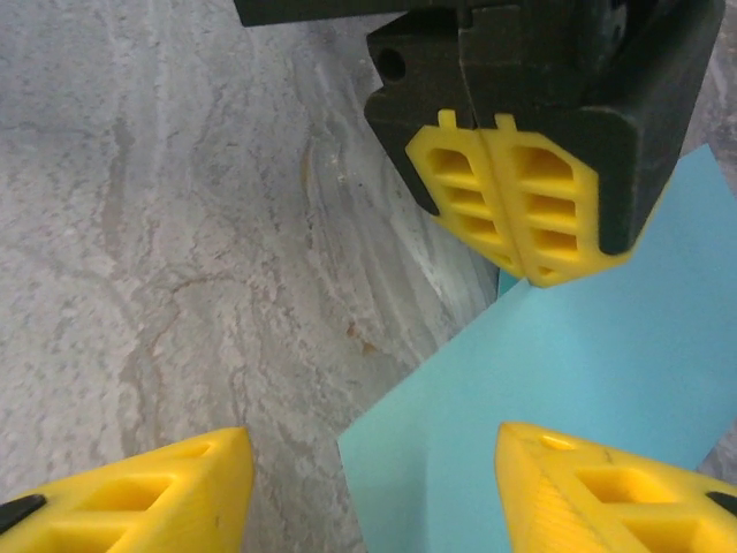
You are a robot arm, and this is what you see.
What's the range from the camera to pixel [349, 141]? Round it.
16 cm from the camera.
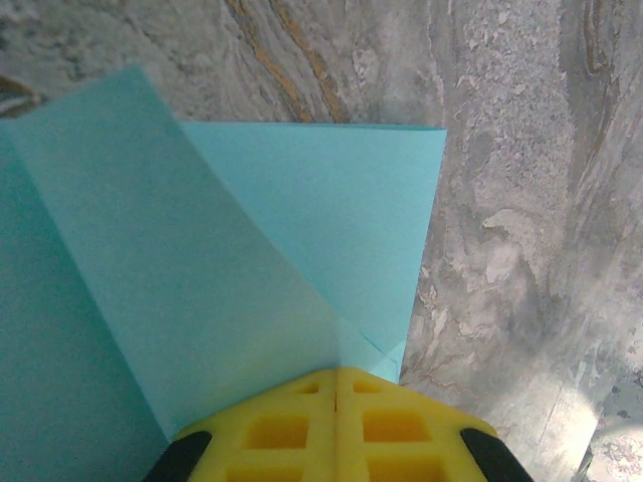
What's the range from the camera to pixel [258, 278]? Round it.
7 cm from the camera.
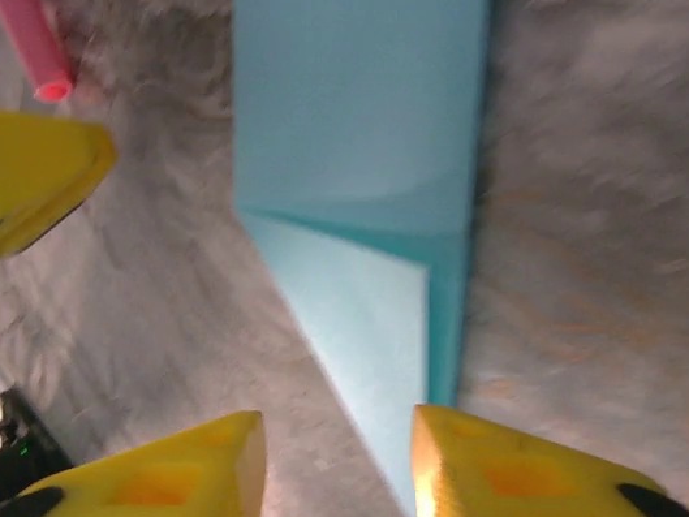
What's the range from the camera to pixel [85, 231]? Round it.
32 cm from the camera.
